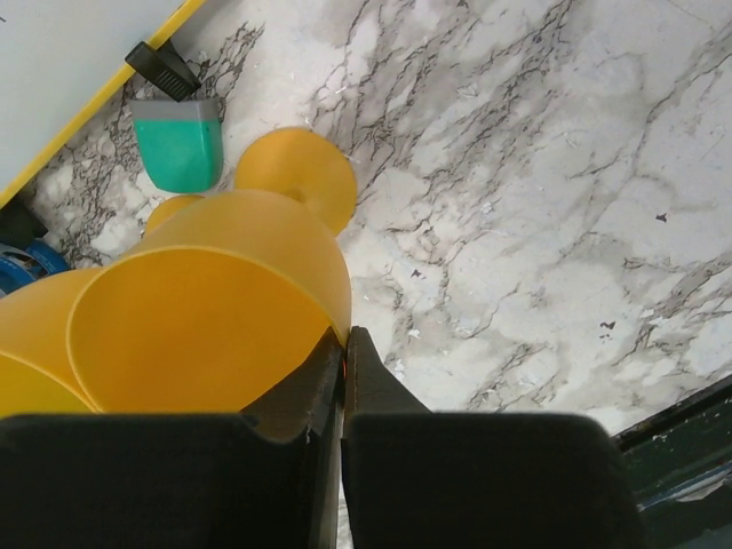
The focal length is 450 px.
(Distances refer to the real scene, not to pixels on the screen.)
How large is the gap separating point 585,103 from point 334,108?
13.9 centimetres

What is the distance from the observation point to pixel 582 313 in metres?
0.304

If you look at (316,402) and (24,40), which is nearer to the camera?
(316,402)

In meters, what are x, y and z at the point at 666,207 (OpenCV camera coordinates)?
(0.179, -0.044, 0.268)

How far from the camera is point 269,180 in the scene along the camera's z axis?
26.0 cm

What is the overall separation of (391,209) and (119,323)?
0.179 meters

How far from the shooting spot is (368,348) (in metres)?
0.122

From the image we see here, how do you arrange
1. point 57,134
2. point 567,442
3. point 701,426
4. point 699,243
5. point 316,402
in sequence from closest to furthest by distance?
point 567,442 → point 316,402 → point 57,134 → point 699,243 → point 701,426

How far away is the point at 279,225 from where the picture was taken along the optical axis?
13.7 centimetres

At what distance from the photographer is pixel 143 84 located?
25.6 centimetres

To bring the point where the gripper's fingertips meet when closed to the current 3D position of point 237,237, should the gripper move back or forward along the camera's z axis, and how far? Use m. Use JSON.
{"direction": "back", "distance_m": 0.031}

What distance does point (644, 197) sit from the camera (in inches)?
10.47

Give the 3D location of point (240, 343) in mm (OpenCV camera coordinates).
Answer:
(-47, 23, 165)

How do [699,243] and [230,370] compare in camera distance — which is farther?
[699,243]

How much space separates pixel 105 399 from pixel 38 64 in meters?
0.172

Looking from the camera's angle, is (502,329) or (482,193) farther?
(502,329)

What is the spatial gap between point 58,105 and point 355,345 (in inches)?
8.49

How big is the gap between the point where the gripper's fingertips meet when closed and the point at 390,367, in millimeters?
193

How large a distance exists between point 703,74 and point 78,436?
1.012 ft

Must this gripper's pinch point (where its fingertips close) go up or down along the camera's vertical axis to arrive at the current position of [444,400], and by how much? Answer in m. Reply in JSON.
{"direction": "down", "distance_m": 0.074}

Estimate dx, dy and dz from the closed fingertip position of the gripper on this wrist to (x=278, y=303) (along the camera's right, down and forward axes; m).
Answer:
(-0.027, -0.010, 0.017)

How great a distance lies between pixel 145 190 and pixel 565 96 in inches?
10.17

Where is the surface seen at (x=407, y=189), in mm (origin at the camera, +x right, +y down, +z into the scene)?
(23, -55, 274)

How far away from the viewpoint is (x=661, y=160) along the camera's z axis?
10.08 inches

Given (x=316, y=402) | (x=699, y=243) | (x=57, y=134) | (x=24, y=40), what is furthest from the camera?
(x=699, y=243)

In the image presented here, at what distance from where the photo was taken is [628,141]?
253 millimetres

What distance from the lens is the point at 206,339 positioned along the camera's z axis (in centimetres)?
16.1
